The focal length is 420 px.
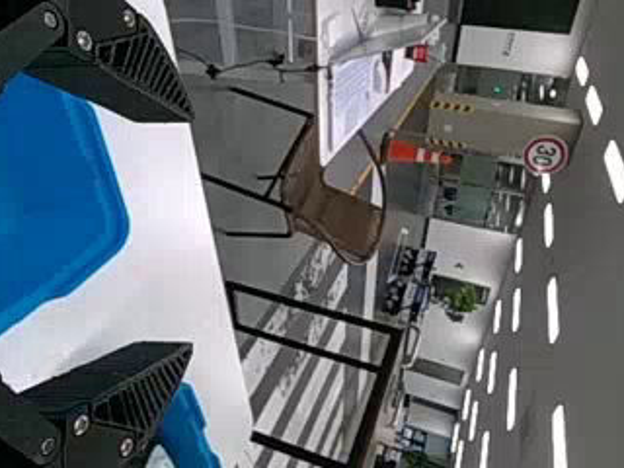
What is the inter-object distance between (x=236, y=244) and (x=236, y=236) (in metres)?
0.046

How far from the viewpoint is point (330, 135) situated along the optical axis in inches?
45.26

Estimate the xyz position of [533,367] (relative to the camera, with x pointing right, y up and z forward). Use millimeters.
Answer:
(3501, -2121, 6409)

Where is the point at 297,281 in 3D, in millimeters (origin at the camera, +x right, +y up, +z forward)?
(-108, -371, 3299)

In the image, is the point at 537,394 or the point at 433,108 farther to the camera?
the point at 433,108

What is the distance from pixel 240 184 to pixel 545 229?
7498mm

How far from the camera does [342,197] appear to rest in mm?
2059

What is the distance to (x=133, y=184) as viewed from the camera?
1.533 feet

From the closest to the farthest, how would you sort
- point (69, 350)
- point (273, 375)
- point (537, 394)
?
1. point (69, 350)
2. point (273, 375)
3. point (537, 394)

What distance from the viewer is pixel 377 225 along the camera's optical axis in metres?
2.010

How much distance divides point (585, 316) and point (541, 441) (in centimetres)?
188.4

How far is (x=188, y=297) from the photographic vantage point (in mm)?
608

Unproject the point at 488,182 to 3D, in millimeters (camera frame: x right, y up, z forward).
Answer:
(4433, 1300, 10280)

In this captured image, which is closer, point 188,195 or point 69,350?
point 69,350

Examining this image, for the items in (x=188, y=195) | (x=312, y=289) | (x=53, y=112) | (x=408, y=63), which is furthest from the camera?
(x=312, y=289)

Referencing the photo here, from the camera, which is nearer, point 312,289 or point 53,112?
point 53,112

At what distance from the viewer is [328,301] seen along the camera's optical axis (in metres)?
4.268

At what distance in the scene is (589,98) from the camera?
6.803 m

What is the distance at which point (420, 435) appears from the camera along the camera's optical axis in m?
8.533

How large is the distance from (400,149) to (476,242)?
606.5cm

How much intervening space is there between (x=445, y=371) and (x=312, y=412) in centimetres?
513.3

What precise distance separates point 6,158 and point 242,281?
2.168 meters

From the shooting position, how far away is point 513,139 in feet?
24.566
